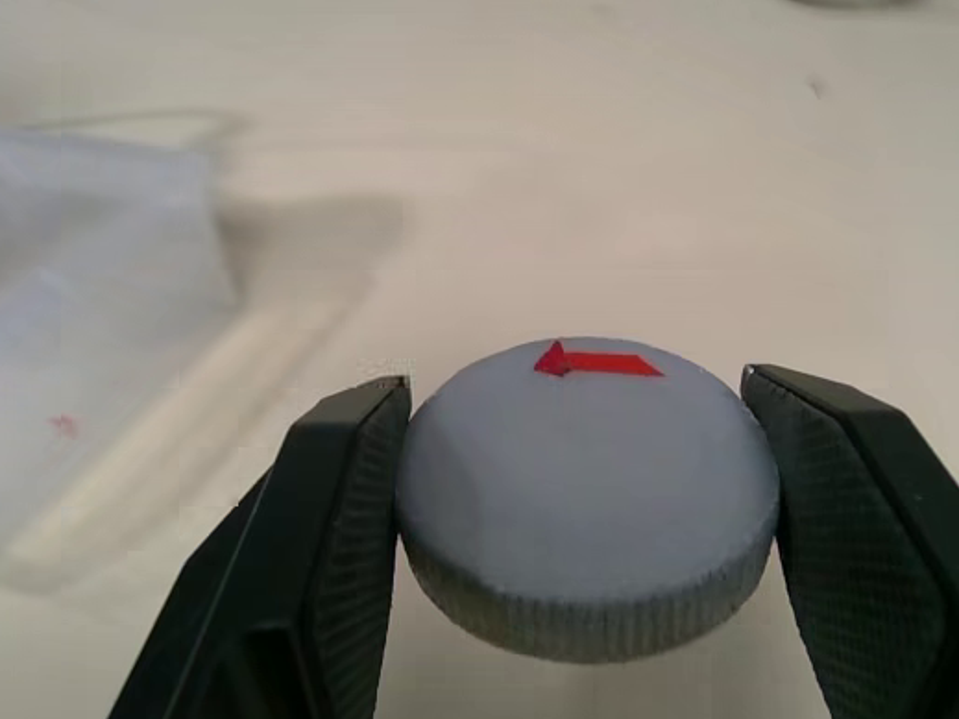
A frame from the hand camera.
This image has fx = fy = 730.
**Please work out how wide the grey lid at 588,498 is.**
I'd put it at 4.4 centimetres.

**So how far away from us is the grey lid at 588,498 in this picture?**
The depth is 8.1 centimetres.

